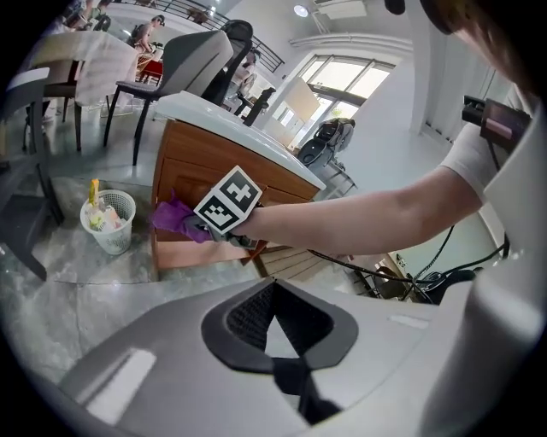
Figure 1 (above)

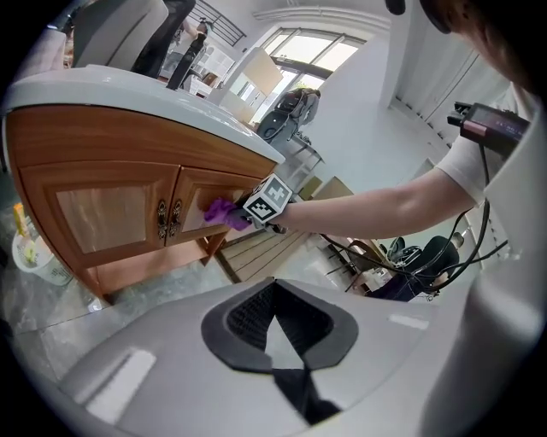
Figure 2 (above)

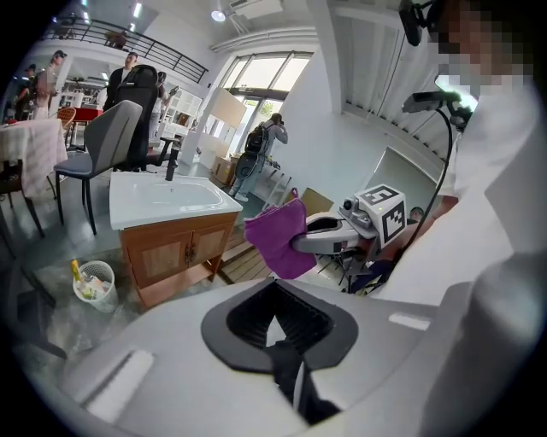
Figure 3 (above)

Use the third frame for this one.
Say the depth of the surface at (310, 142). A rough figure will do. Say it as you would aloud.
two thousand four hundred thirty-eight millimetres
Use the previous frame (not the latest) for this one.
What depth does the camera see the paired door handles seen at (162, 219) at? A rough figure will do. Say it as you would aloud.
two hundred sixty-three millimetres
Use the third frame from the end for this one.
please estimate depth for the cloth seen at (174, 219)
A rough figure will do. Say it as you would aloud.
two hundred fifty-five millimetres
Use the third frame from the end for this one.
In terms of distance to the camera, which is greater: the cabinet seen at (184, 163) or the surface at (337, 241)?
the cabinet seen at (184, 163)
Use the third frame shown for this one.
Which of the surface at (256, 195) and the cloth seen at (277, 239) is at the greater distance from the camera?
the surface at (256, 195)
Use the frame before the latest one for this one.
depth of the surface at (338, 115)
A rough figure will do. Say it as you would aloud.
one thousand nine hundred eleven millimetres
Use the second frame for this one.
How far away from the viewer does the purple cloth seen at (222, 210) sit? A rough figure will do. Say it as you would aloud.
three hundred seventy-six millimetres
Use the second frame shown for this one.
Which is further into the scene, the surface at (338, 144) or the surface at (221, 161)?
the surface at (338, 144)
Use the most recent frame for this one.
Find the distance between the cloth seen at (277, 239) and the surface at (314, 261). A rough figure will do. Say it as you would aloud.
eighty-five millimetres
